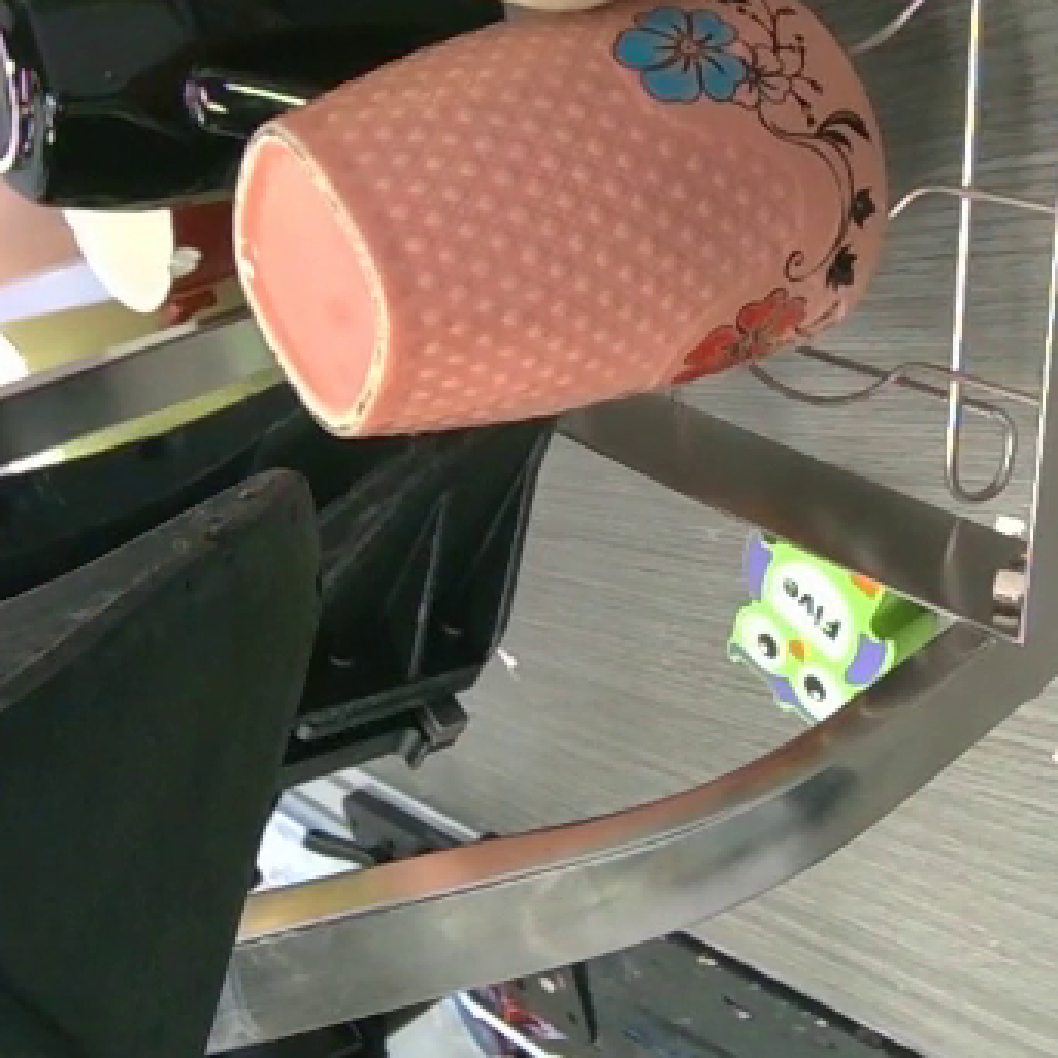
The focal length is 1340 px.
**To bring the green owl packet over to the salmon mug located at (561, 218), does the robot need to move it down or up in the image?**
up

**Going by the photo, to move the green owl packet to where the salmon mug is, would you go right or left?**
left

**The gripper's maximum opening is 13 cm. Is the salmon mug narrow enough to go between the fingers? True or false?**
True.

**With the green owl packet as the destination, does the salmon mug travel closer to the camera or farther from the camera?**
farther

